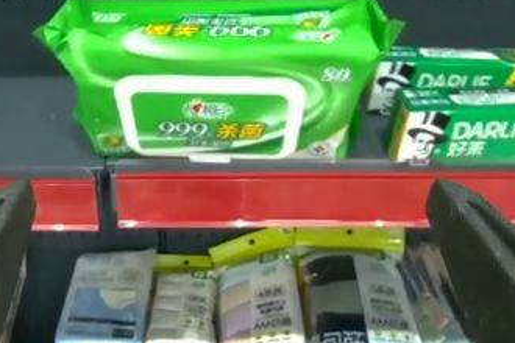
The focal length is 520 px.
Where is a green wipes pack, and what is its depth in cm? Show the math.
Position in the image: (219, 80)
Edges: (74, 78), (369, 76)
Size in pixels = sqrt((369 - 74)^2 + (78 - 76)^2) = 295 px
Physical size ≈ 17.4 cm
Distance from the camera = focal length * physical size / size in pixels = 520 * 17.4 / 295 = 30.7 cm
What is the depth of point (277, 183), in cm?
36.5
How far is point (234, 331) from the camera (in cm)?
70.2
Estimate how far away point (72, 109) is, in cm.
43.8
